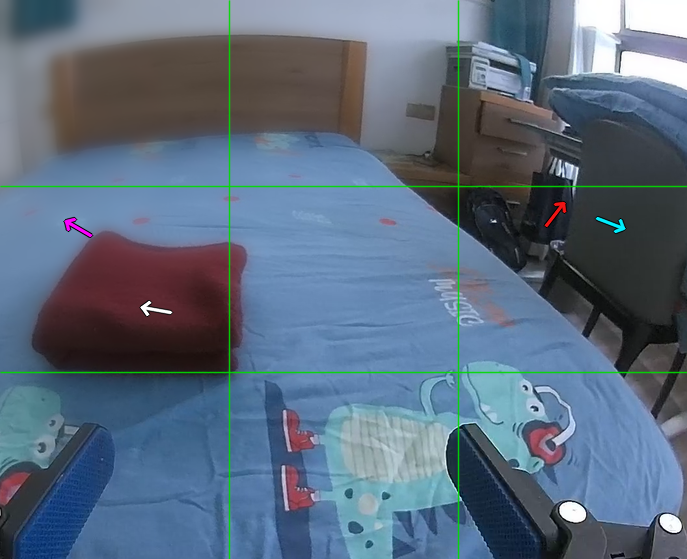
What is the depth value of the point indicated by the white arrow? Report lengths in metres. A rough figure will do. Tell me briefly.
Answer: 0.40 m from the camera.
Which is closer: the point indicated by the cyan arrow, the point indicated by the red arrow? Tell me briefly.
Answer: That would be the point indicated by the cyan arrow.
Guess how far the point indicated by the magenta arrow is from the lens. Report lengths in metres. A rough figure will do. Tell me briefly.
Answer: Looks like 0.76 m.
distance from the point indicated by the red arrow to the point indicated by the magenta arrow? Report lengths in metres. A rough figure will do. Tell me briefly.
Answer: roughly 2.00 m
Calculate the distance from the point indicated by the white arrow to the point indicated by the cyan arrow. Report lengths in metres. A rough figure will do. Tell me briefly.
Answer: Best guess: 1.09 m.
